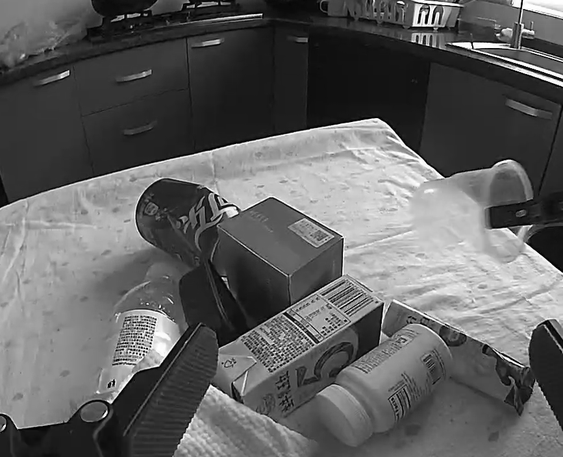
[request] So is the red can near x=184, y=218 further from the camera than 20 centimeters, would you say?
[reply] yes
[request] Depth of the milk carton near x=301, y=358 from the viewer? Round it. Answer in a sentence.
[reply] The distance from the camera to the milk carton near x=301, y=358 comes out to 22 centimeters.
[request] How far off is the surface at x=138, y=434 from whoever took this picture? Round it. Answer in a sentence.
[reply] The range from the camera to the surface at x=138, y=434 is 7 centimeters.
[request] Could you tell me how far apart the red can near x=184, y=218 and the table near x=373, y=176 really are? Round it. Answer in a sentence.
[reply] Going straight from the red can near x=184, y=218 to the table near x=373, y=176 covers 27 centimeters.
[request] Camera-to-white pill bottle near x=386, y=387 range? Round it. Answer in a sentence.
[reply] The camera sees the white pill bottle near x=386, y=387 at a depth of 21 centimeters.
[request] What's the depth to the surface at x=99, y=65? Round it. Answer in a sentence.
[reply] From the lens, the surface at x=99, y=65 is about 133 centimeters away.
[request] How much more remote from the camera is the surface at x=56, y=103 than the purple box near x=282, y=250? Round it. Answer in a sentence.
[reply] Relative to the camera, the surface at x=56, y=103 is deeper than the purple box near x=282, y=250 by 104 centimeters.
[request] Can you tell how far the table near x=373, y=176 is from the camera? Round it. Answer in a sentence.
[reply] The estimated depth of the table near x=373, y=176 from the camera is 50 centimeters.
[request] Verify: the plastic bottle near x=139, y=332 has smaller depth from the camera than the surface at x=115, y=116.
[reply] yes
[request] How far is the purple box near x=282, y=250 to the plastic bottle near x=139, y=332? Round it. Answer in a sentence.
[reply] As the crow flies, the purple box near x=282, y=250 to the plastic bottle near x=139, y=332 is 11 centimeters.
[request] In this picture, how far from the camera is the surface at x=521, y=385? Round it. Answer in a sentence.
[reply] Judging by eye, the surface at x=521, y=385 is 23 centimeters from the camera.
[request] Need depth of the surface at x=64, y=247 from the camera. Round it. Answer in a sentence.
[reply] The range from the camera to the surface at x=64, y=247 is 41 centimeters.
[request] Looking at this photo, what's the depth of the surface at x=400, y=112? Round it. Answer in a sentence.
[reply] From the lens, the surface at x=400, y=112 is about 115 centimeters away.
